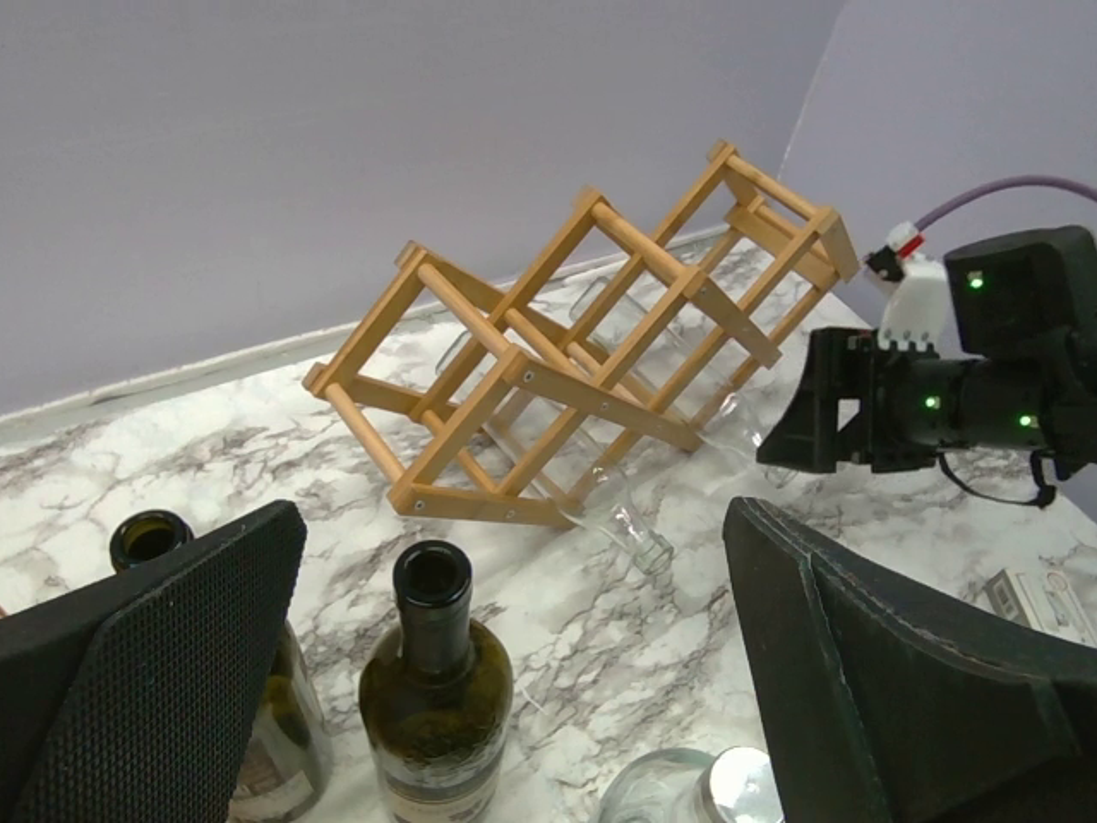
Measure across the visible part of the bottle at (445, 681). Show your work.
Real span ≈ 7.0 cm
Opposite edges: (360, 681), (511, 681)
Span in the image = 511 − 360 = 151 px
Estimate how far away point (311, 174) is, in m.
0.643
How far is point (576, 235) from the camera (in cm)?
56.4
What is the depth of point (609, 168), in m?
0.821
